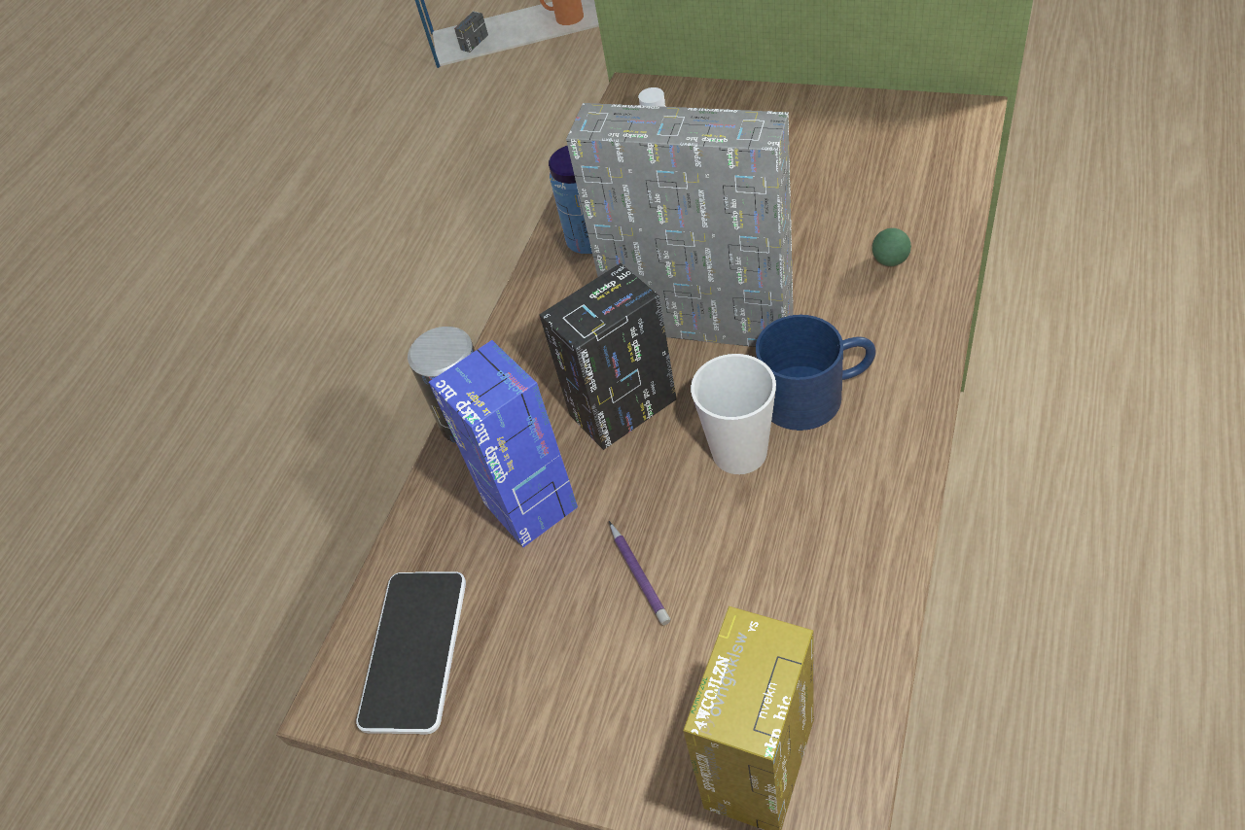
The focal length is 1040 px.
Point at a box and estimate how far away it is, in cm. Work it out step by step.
Position in the image: (611, 355)
Endpoints: (561, 388), (663, 323)
Span in pixels = √((663 - 561)² + (388 - 323)²) = 121 px
Physical span ≈ 12.3 cm
Depth = focal length · physical span / span in pixels = 1040 · 12.3 / 121 = 105.7 cm
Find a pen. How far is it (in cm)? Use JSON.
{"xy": [640, 576], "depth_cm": 97.7}
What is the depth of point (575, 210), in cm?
121.0
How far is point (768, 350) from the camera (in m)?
1.072
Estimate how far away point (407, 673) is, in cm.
95.3
